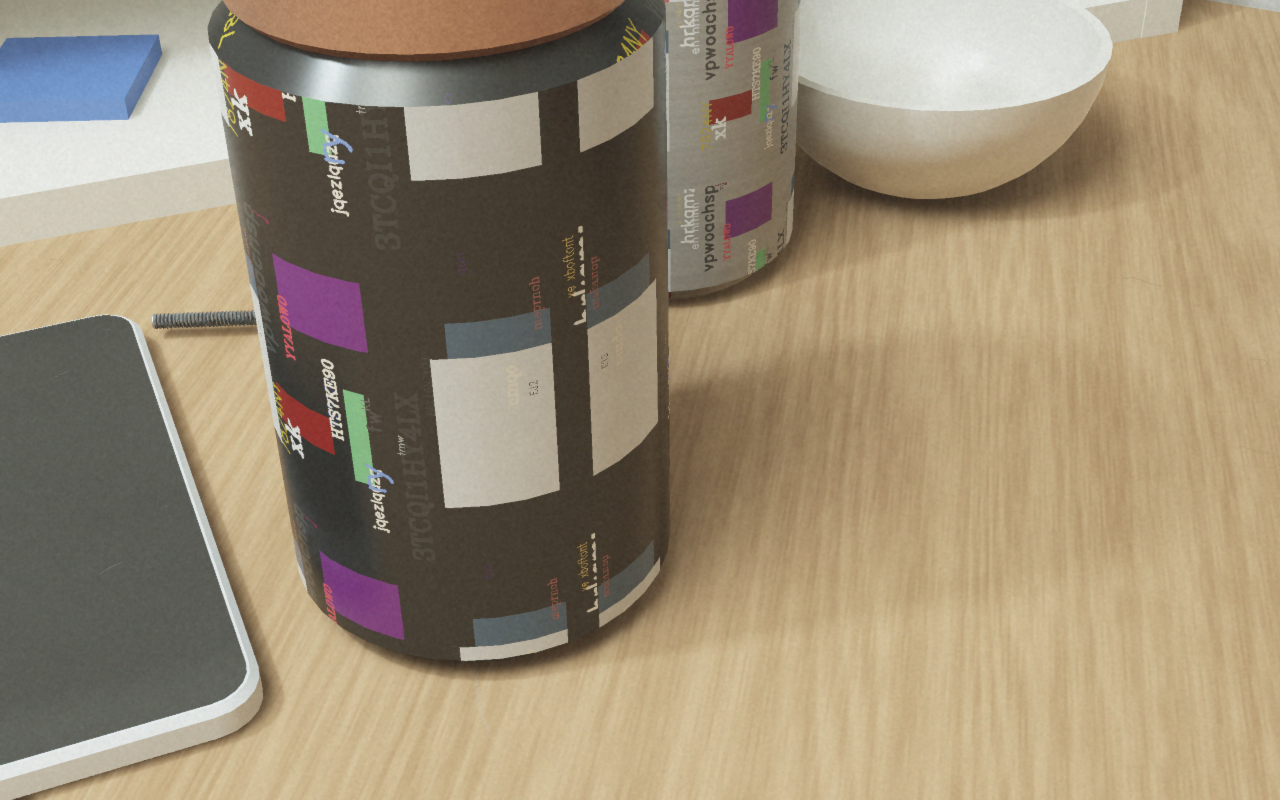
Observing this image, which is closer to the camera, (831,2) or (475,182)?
(475,182)

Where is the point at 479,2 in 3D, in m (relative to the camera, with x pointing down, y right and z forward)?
(-0.058, -0.023, 0.250)

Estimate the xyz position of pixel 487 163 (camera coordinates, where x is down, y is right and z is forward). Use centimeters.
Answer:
(-3.6, -2.3, 26.1)

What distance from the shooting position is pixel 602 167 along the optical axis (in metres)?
0.273

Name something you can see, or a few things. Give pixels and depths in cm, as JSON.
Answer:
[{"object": "bowl", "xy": [943, 73], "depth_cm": 51.1}]

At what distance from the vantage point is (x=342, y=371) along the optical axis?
286 mm

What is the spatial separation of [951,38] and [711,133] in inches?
5.49

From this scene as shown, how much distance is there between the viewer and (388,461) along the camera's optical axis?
293 mm

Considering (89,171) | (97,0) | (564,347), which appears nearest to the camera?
(564,347)

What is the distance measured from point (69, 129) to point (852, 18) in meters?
0.228

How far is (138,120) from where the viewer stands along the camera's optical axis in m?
0.491

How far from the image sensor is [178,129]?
486 millimetres

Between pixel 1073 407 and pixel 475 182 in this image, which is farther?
pixel 1073 407

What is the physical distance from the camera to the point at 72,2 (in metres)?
0.566

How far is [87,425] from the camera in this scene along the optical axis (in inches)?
14.85

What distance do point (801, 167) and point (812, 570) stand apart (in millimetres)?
176

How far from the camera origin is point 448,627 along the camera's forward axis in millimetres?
313

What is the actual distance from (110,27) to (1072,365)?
0.325 meters
